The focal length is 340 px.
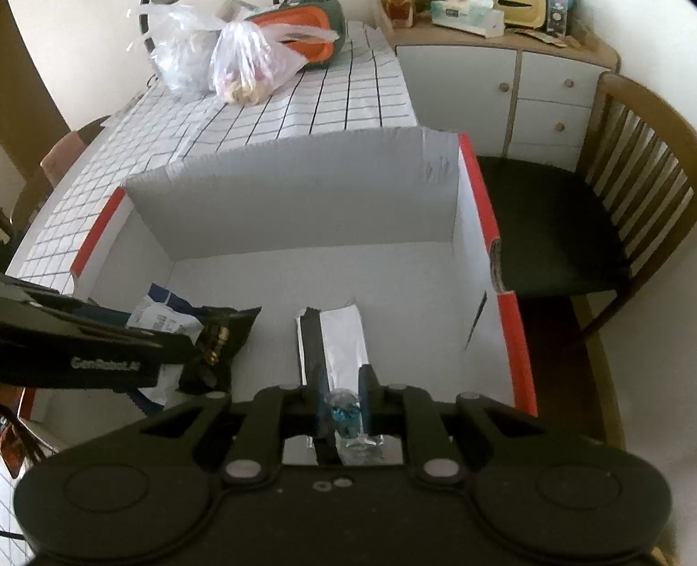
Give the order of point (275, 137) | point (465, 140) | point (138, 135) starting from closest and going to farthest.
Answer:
point (465, 140)
point (275, 137)
point (138, 135)

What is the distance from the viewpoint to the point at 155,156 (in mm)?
471

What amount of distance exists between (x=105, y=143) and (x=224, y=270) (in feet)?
2.07

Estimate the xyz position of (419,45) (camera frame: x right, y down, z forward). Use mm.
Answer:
(152, -512, 579)

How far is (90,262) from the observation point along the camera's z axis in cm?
19.9

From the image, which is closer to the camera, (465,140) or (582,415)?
(465,140)

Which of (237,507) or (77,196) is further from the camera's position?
(77,196)

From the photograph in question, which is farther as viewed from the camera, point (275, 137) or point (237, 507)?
point (275, 137)

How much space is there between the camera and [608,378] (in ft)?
2.48

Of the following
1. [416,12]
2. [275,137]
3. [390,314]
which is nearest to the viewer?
[390,314]

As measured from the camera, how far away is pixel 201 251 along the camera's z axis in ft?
0.99

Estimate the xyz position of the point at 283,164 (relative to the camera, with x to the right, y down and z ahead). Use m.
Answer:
(-0.046, -0.084, 0.225)

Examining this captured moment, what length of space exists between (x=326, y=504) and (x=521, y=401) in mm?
89

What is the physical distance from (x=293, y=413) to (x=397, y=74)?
1.915 ft

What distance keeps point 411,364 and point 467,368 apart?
39 millimetres

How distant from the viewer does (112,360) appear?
0.10 metres

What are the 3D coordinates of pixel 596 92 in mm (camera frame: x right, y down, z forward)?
(631, -494, 572)

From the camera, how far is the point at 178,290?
29.3 centimetres

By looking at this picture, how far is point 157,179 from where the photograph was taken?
0.761ft

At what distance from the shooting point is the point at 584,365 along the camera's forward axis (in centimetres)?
85.0

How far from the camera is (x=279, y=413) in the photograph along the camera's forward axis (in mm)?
77

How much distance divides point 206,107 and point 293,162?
0.48 metres

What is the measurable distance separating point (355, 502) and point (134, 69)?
4.294 feet
